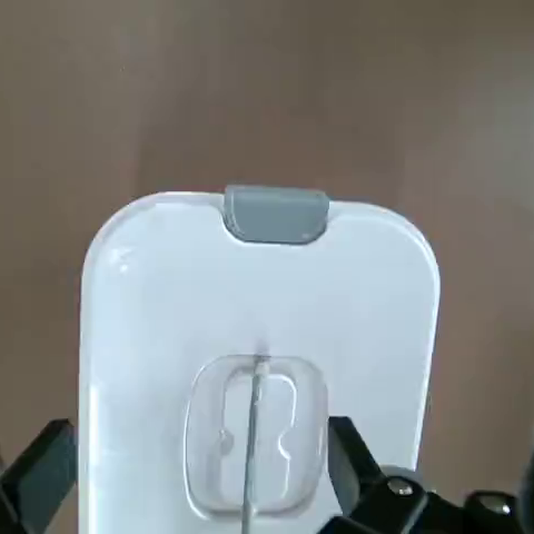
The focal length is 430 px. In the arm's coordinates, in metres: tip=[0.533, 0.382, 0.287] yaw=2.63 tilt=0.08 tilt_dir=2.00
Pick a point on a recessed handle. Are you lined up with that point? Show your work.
Recessed handle: at (259, 433)
Spot straight below the gripper: (202, 322)
Gap right in the image ≈ 0.038 m
Gap up in the image ≈ -0.080 m
Image right, in the arm's axes = (cos(yaw), sin(yaw)) = (cos(2.63), sin(2.63)) = (-0.872, 0.490)
Image up, in the arm's axes = (-sin(yaw), cos(yaw)) = (-0.490, -0.872)
Move = gap right * image right + gap up * image up = 0.038 * (-0.872, 0.490) + (-0.080) * (-0.490, -0.872) = (0.006, 0.088) m
Goal = tip + move = (0.533, 0.382) + (0.006, 0.088) = (0.539, 0.470) m
Length of the move = sqrt(0.006^2 + 0.088^2) = 0.088 m
Lined up (within 0.02 m)? 0.088 >= 0.02, so no
